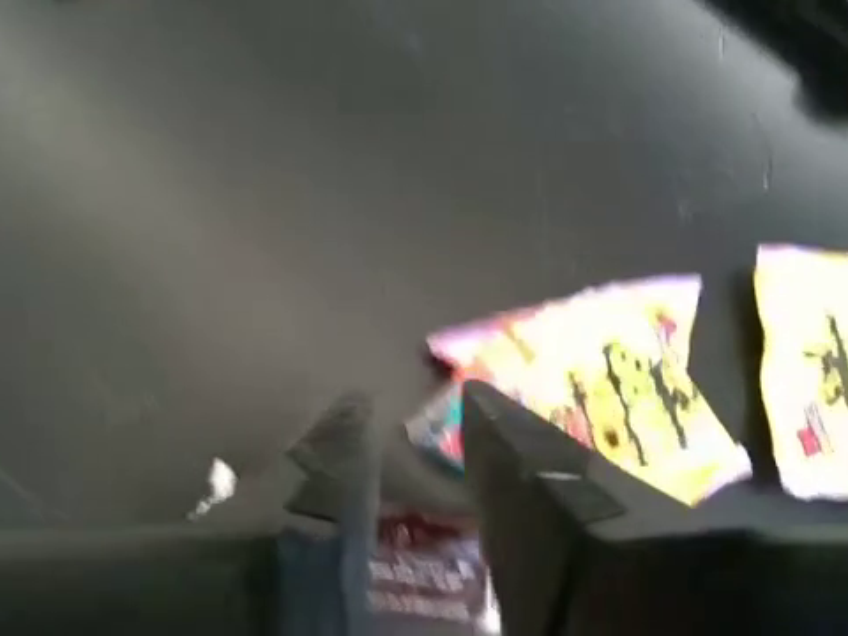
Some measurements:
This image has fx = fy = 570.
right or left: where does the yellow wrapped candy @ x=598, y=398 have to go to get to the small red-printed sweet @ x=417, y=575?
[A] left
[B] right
A

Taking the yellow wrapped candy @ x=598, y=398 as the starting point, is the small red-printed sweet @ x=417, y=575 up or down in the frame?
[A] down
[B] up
A

